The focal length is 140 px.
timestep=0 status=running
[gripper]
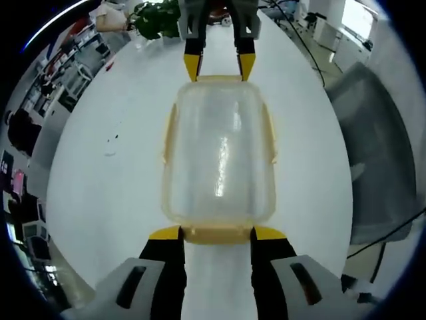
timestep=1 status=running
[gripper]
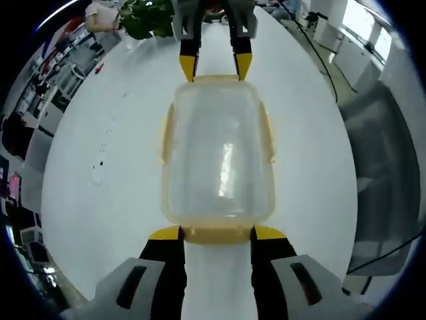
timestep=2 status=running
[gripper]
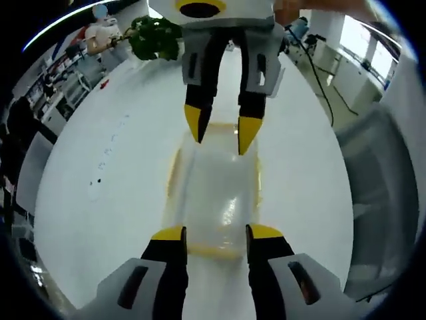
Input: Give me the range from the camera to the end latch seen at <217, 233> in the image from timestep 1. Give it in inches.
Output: 4
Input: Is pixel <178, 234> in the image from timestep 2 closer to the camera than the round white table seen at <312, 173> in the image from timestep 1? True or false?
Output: true
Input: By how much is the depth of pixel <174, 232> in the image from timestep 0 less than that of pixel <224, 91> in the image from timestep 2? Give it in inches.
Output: 11
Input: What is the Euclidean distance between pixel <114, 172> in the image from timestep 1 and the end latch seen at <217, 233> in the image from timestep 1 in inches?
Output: 10
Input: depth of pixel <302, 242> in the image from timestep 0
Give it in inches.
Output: 7
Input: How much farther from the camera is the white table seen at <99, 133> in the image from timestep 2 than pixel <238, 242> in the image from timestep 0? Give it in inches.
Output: 9
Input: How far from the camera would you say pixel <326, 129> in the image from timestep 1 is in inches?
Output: 9
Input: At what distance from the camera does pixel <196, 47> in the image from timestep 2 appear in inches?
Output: 4
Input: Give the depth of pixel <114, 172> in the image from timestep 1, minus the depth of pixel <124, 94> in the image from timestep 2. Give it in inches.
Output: -7
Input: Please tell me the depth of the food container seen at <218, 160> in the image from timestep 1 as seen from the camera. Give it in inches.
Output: 8
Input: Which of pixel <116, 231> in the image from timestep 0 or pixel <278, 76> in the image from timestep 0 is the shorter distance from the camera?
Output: pixel <116, 231> in the image from timestep 0
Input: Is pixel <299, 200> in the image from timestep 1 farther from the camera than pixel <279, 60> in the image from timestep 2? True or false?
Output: false
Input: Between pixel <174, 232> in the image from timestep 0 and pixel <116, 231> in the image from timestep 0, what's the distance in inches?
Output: 10
